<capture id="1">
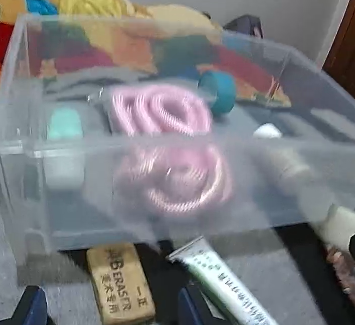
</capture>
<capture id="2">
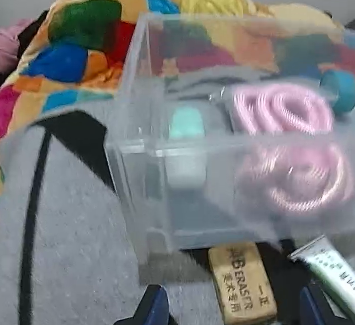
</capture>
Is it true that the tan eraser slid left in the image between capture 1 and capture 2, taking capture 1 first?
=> no
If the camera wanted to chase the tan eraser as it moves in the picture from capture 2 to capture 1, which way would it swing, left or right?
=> left
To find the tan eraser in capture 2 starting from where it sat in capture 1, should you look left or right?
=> right
